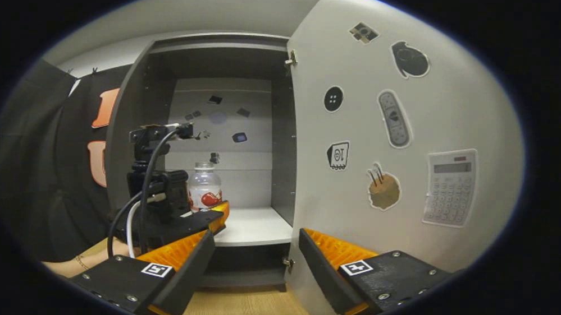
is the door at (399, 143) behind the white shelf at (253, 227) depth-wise no
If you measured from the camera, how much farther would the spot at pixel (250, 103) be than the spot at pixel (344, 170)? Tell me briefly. Around 45.0 centimeters deeper.
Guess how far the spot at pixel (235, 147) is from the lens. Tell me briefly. Depth: 63.1 centimeters.
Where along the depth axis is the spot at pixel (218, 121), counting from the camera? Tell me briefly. That's 61.3 centimeters.
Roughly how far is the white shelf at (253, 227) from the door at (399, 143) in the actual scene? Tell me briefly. I'd say 42.5 centimeters.
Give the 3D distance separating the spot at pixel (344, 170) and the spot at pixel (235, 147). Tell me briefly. Best guess: 49.5 centimeters.
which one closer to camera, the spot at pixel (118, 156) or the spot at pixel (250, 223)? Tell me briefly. Looks like the spot at pixel (118, 156).
